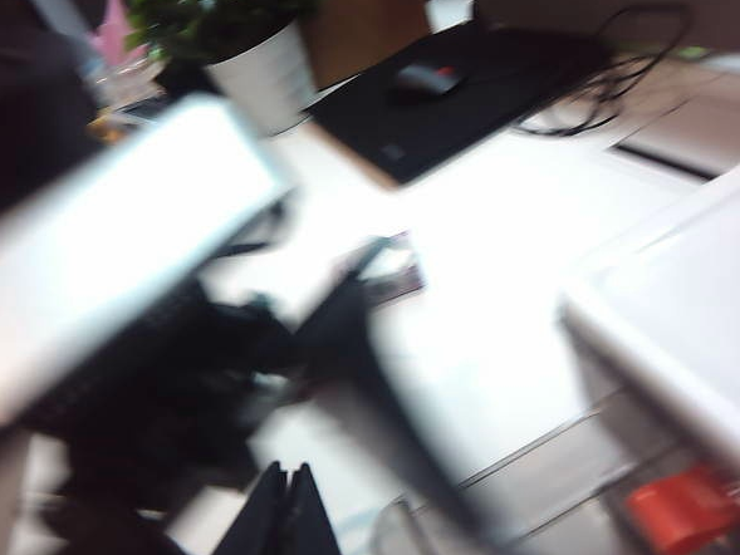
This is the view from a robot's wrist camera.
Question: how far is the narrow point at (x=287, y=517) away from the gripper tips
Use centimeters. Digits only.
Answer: 0.7

